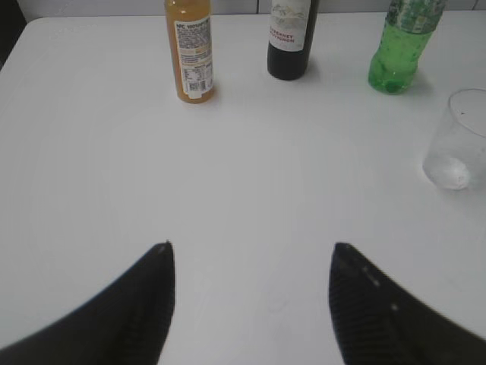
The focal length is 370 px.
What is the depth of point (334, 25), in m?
0.65
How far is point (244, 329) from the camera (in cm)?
32.4
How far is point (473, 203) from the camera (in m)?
0.42
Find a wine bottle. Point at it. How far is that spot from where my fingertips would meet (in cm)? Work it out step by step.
Where the fingertips would meet: at (251, 272), depth ≈ 12.0 cm
Wine bottle: at (292, 17), depth ≈ 46.3 cm
Ahead = object depth − fingertip depth = 46.3 − 12.0 = 34.3 cm
Right of the fingertips ≈ 5.7 cm
Down from the fingertips ≈ -22.3 cm
Total distance = √(ahead² + right² + down²) = √(34.3² + 5.7² + (-22.3)²) = 41.3 cm
